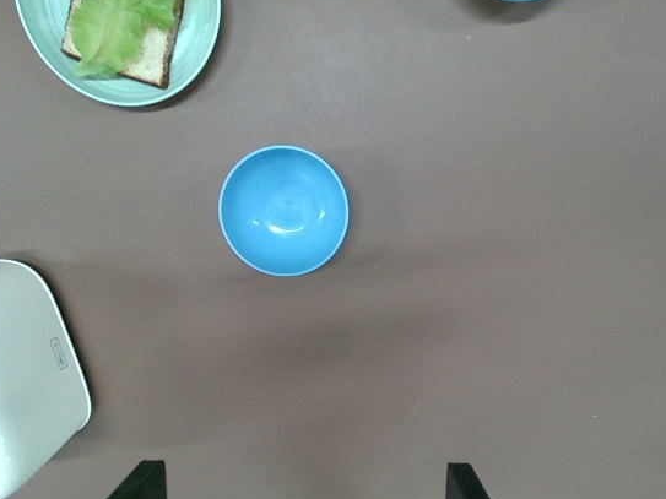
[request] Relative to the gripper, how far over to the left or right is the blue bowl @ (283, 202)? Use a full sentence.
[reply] Compared with the fingertips, the blue bowl @ (283, 202) sits off to the side by 5.1 centimeters left.
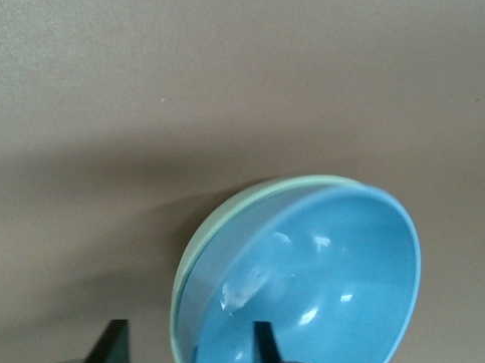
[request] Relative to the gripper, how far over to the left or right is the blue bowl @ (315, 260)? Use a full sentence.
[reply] Compared with the fingertips, the blue bowl @ (315, 260) sits off to the side by 6.8 centimeters right.
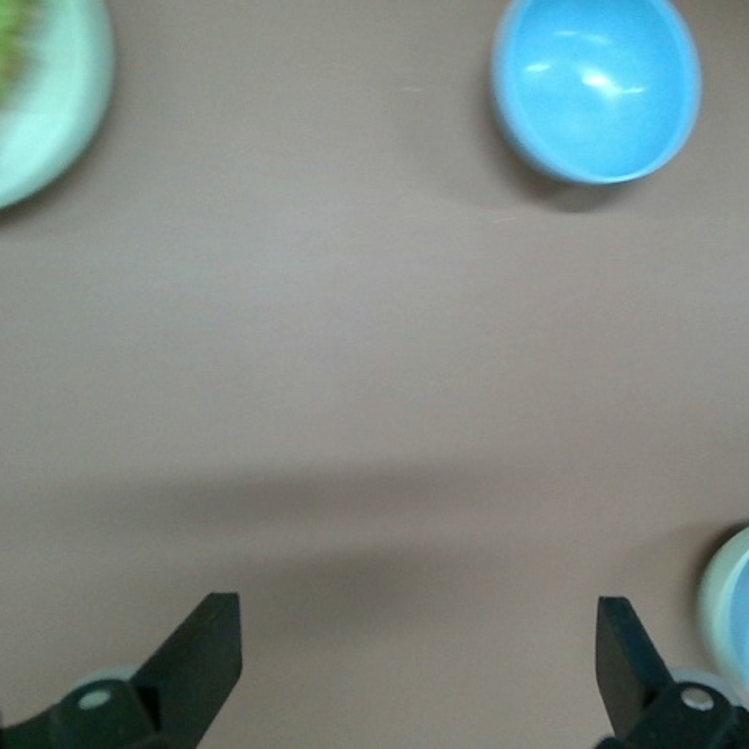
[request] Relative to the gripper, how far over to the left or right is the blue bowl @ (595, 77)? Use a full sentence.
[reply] Compared with the fingertips, the blue bowl @ (595, 77) sits off to the side by 10.4 centimeters right.
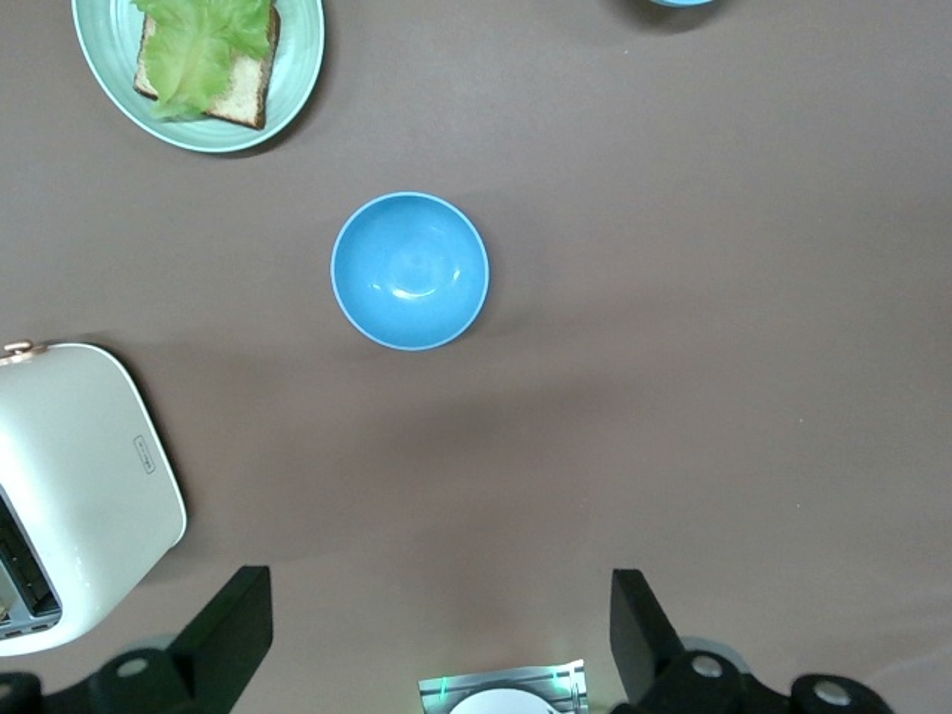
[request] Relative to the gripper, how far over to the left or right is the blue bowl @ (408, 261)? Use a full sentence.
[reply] Compared with the fingertips, the blue bowl @ (408, 261) sits off to the side by 5.6 centimeters left.
